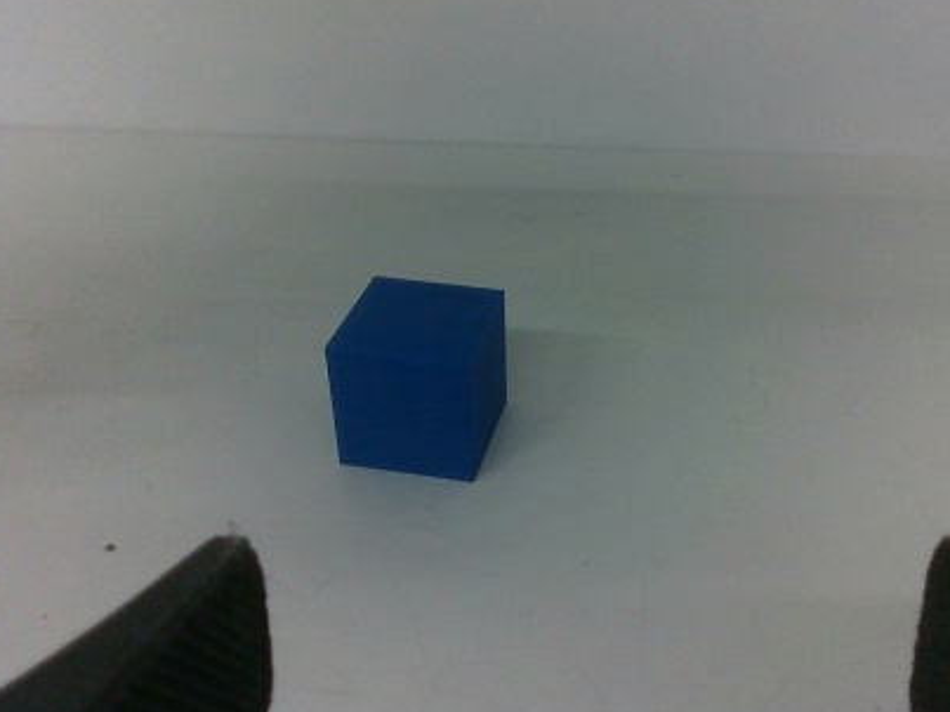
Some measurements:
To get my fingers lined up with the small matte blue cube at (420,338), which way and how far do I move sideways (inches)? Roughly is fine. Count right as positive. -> -2
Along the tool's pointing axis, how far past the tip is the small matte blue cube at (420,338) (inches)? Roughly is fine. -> 9
